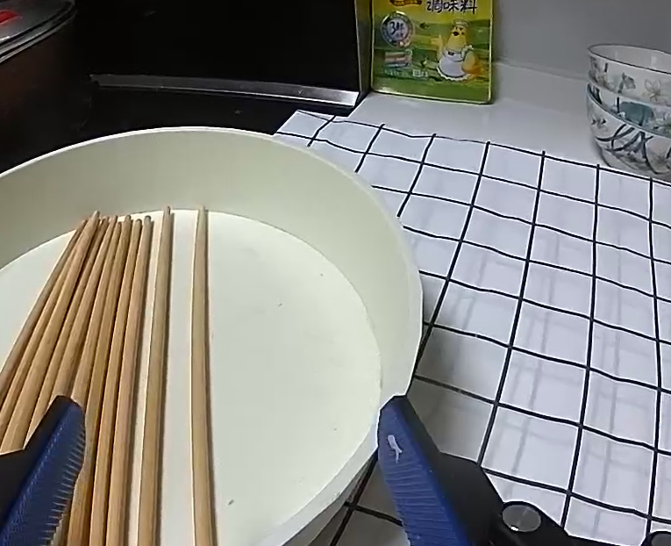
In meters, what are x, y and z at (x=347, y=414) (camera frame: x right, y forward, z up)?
(0.006, 0.230, -0.061)

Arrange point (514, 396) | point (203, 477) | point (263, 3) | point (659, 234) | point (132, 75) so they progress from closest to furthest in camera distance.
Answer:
point (203, 477) < point (514, 396) < point (659, 234) < point (263, 3) < point (132, 75)

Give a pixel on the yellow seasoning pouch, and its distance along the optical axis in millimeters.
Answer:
(435,18), 496 millimeters

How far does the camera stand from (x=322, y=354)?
0.839ft

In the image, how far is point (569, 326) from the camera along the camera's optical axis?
0.297 metres

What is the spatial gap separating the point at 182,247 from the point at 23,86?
0.164 meters

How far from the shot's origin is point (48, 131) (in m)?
0.345

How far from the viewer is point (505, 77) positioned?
51.7 cm

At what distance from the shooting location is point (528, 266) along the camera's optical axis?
33.4cm

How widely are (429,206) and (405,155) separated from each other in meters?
0.064

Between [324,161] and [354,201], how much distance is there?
0.029m

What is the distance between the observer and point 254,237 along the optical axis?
0.321 metres

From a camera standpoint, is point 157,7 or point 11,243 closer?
point 11,243

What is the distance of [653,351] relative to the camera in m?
0.280

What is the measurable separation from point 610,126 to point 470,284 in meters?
0.204

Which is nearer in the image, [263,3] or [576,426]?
[576,426]

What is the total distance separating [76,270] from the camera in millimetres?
294

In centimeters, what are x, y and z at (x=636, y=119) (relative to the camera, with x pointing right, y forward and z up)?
(24.4, 36.9, 11.8)
